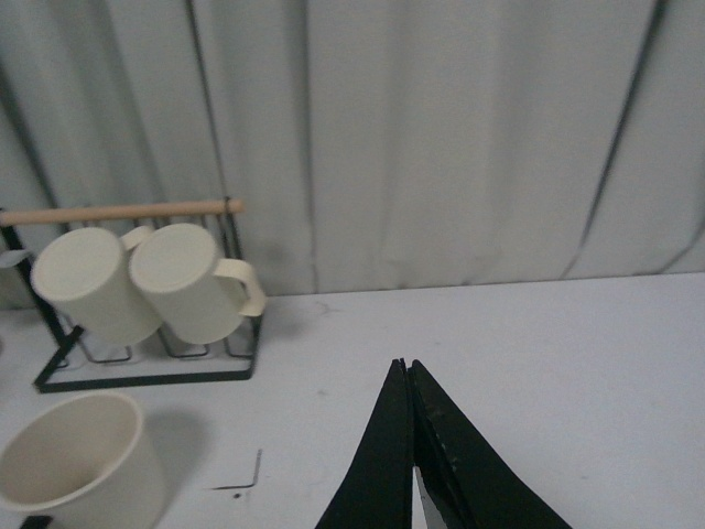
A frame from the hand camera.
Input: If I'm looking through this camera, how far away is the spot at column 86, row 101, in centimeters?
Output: around 40.8 centimeters
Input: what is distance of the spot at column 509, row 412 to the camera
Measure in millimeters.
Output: around 423 millimeters
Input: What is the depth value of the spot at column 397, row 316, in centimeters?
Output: around 55.4 centimeters
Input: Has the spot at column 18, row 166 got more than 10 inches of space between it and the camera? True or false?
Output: true
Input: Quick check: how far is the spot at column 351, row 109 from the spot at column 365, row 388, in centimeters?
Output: around 27.9 centimeters
